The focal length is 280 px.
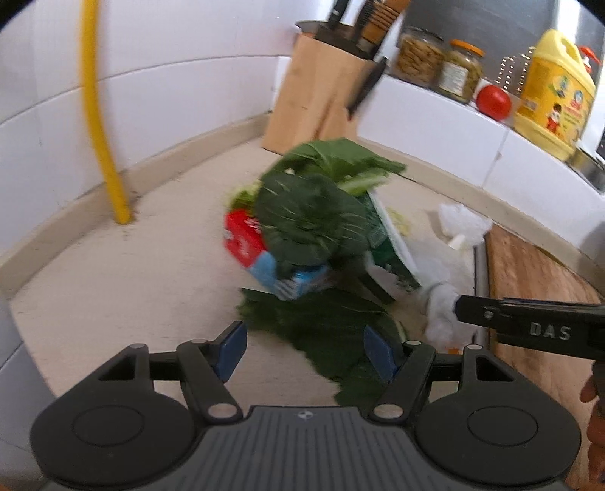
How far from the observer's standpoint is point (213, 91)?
0.363 m

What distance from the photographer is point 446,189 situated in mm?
449

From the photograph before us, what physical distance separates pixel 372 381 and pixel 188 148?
1.259 feet

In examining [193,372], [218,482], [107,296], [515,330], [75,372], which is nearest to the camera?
[218,482]

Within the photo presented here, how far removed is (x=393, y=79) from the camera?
0.395 metres

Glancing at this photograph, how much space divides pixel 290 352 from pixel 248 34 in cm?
47.7

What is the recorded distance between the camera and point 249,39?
355mm

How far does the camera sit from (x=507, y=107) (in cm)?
33.2

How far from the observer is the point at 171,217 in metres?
0.305

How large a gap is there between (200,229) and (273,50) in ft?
1.283

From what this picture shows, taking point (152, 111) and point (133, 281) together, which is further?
point (152, 111)

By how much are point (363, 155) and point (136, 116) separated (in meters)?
0.279

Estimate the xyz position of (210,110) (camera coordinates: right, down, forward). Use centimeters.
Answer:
(-14.9, -24.2, 38.0)

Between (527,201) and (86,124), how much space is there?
0.673 metres

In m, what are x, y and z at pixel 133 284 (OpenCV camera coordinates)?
(-0.161, 0.020, 0.229)

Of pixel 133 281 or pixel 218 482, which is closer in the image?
pixel 218 482

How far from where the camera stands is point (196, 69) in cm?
30.9

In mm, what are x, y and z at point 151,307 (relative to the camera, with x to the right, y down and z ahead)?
(-133, 39, 216)

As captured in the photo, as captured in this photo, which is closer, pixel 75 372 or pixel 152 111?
pixel 75 372

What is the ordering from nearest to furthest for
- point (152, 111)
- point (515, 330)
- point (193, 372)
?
point (193, 372), point (515, 330), point (152, 111)

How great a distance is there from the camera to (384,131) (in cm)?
45.6

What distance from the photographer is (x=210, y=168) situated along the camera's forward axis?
1.312 feet

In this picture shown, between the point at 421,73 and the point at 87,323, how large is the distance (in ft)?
1.920
